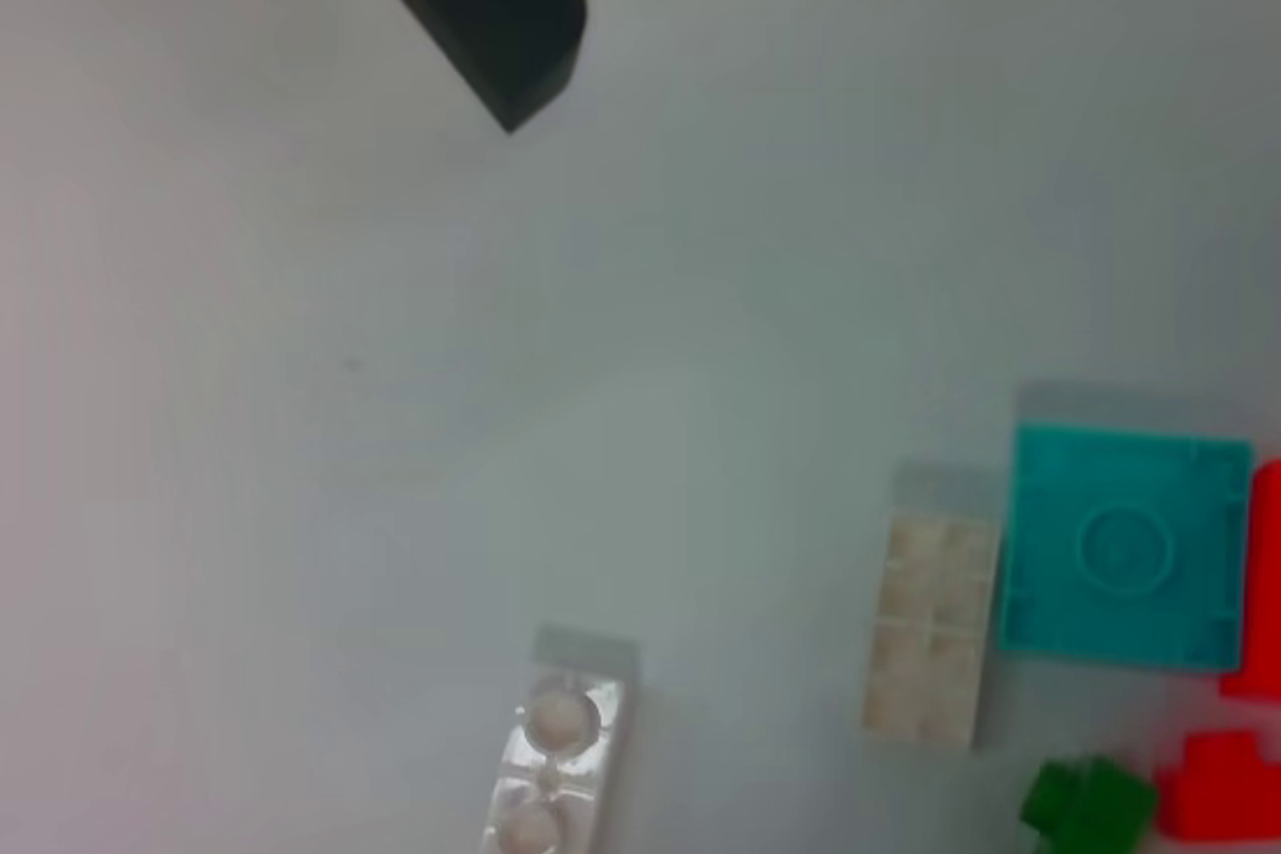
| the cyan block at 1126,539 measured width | 3 centimeters |
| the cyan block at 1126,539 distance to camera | 19 centimeters |
